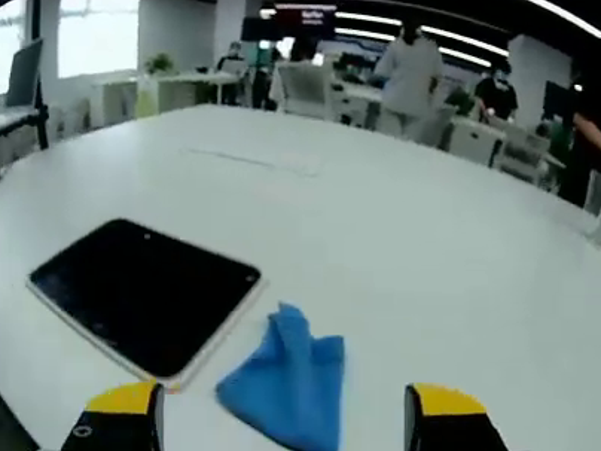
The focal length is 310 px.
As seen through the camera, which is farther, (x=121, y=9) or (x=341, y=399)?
(x=121, y=9)

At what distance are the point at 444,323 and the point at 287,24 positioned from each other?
125.94 inches

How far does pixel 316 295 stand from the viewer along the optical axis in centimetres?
30.7

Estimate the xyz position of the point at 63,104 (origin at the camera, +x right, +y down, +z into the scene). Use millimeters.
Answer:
(-3836, -2109, 3829)

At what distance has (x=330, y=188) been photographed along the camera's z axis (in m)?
0.556

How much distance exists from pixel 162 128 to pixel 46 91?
190.97 inches

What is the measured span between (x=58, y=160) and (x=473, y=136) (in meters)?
2.989

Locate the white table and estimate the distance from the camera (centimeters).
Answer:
(490, 270), 39.1 centimeters

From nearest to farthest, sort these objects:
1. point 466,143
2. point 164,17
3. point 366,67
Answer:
point 466,143, point 164,17, point 366,67

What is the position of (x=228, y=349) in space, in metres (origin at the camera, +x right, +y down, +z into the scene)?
(-0.057, 0.100, 0.235)

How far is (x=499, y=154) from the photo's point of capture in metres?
2.604

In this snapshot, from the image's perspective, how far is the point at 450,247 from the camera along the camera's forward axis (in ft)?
1.411

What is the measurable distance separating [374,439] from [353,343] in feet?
0.302

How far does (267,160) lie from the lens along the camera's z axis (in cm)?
65.5

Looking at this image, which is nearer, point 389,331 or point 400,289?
point 389,331

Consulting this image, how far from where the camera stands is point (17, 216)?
0.354 metres

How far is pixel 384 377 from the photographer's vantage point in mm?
228

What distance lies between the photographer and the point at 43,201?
0.407 m
